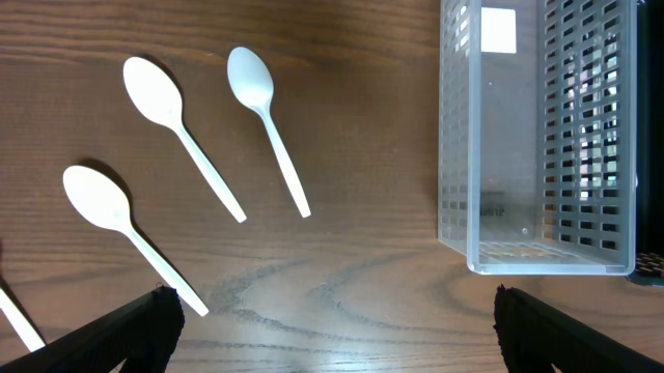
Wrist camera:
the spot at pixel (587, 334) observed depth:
66 millimeters
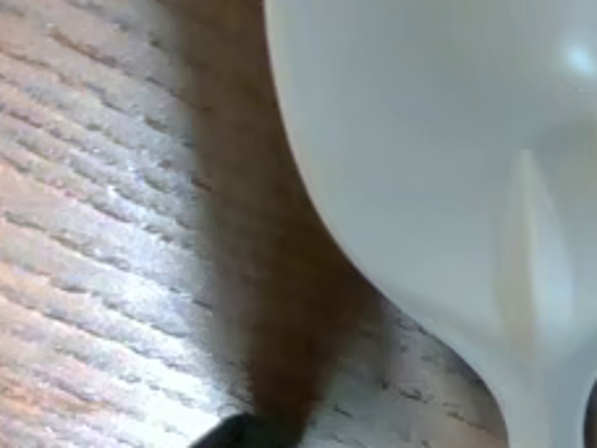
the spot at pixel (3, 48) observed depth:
83 millimeters
